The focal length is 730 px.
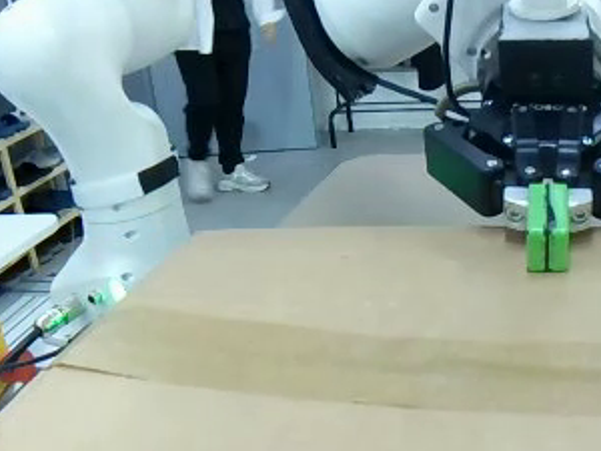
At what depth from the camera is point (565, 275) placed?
27.7 cm

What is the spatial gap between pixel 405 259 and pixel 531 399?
0.12 metres

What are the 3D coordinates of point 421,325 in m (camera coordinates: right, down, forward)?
(0.044, 0.036, 0.256)

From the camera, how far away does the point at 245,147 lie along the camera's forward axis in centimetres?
416.1

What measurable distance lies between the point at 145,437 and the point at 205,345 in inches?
2.07

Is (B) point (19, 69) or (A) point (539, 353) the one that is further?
(B) point (19, 69)

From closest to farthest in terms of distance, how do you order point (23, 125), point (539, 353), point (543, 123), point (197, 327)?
point (539, 353) < point (197, 327) < point (543, 123) < point (23, 125)

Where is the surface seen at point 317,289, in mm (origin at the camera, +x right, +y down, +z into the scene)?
(7, 26, 295)

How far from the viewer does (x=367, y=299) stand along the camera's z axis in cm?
28.2

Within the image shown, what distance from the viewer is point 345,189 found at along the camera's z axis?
736 mm

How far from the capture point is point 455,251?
12.41 inches

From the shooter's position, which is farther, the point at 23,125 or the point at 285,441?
the point at 23,125

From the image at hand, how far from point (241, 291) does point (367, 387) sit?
0.11m

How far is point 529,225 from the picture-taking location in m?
0.28

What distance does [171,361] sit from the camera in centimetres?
24.3

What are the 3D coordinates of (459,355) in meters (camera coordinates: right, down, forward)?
(0.053, 0.043, 0.230)

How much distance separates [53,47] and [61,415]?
0.45 meters

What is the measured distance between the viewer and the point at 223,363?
9.28 inches

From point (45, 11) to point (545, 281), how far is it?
50.1 cm

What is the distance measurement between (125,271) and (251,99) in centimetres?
337.5

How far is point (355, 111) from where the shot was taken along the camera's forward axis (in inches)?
166.21

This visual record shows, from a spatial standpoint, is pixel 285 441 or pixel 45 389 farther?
pixel 45 389

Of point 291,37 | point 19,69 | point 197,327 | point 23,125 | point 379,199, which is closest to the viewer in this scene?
point 197,327
